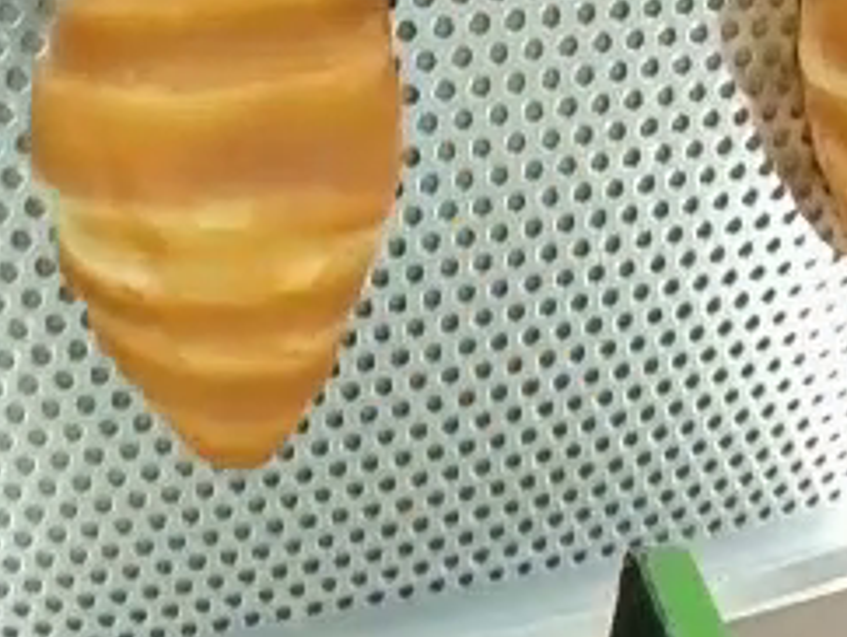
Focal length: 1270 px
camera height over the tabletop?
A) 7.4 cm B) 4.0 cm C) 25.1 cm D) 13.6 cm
C)
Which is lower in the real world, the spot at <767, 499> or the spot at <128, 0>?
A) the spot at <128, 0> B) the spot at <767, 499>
B)
